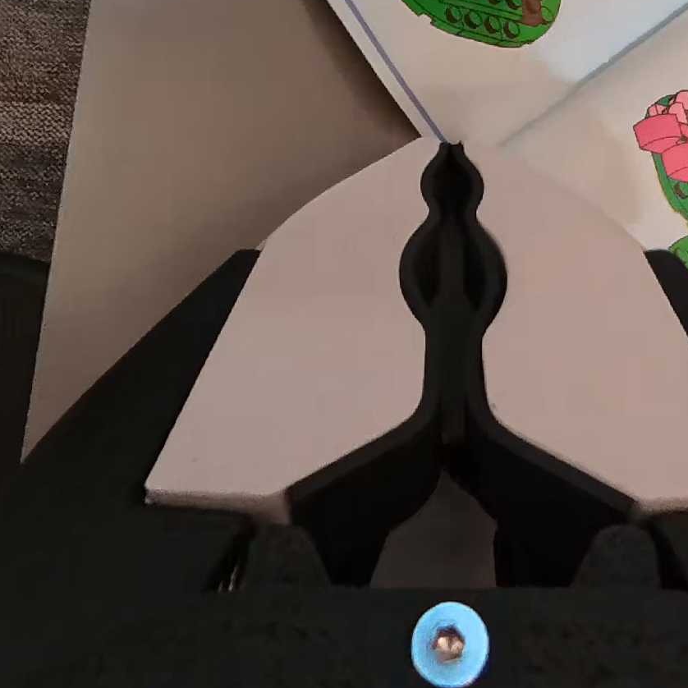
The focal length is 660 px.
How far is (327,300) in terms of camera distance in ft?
0.295

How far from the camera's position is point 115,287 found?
164 millimetres

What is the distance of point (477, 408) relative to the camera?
0.075m

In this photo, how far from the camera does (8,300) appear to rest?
0.665 ft

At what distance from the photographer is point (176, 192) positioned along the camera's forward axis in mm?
158

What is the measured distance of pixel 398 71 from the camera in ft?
0.451
